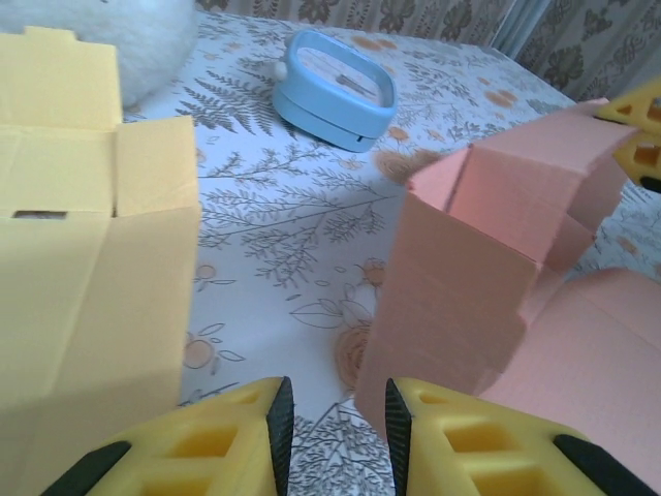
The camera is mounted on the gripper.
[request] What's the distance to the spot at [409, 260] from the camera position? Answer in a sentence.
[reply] In this image, the depth of the spot at [409, 260] is roughly 0.116 m.
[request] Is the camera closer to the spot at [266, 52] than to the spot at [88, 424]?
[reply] No
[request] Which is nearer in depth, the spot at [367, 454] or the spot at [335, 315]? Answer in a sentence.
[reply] From the camera's viewpoint, the closer of the spot at [367, 454] and the spot at [335, 315] is the spot at [367, 454].
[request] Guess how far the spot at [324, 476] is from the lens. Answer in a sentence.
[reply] In camera coordinates, the spot at [324, 476] has a depth of 0.144 m.
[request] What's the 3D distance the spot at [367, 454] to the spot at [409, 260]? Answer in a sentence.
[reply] The segment joining the spot at [367, 454] and the spot at [409, 260] has a length of 0.085 m.
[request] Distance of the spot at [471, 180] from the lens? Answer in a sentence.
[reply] Seen from the camera, the spot at [471, 180] lies at a depth of 0.140 m.
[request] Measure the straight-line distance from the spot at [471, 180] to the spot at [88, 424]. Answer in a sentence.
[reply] A string stretched from the spot at [471, 180] to the spot at [88, 424] would measure 0.142 m.
